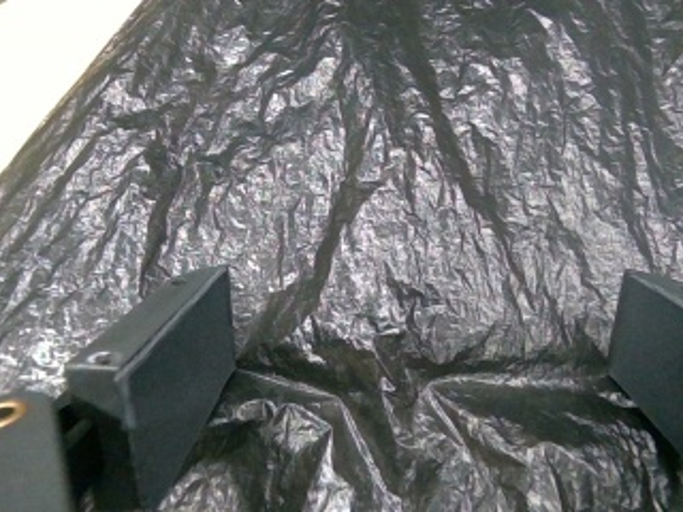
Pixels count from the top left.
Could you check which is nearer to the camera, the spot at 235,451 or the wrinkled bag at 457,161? The spot at 235,451.
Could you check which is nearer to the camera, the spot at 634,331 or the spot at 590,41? The spot at 634,331.
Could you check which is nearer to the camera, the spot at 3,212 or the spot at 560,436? The spot at 560,436.
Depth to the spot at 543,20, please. 18.4 centimetres.
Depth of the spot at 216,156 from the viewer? 16.8 centimetres.
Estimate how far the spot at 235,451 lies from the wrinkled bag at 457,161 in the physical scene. 11.2 centimetres.
